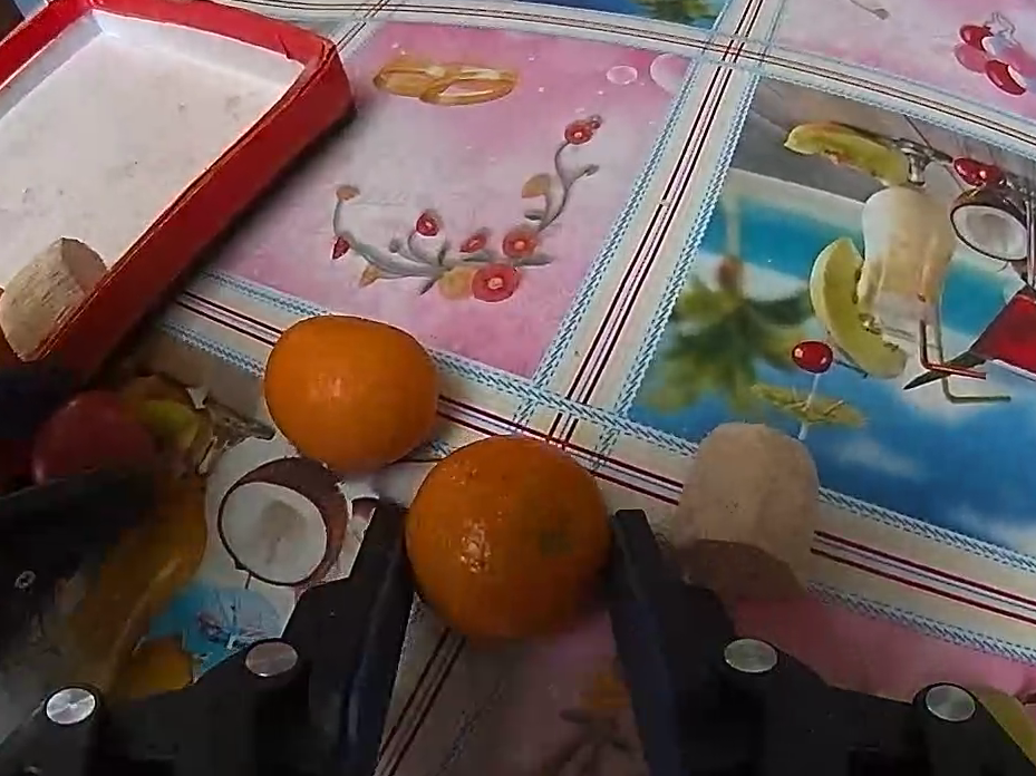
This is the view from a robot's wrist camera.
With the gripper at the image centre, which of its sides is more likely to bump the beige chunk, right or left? right
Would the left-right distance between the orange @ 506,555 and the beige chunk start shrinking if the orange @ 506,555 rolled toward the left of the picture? no
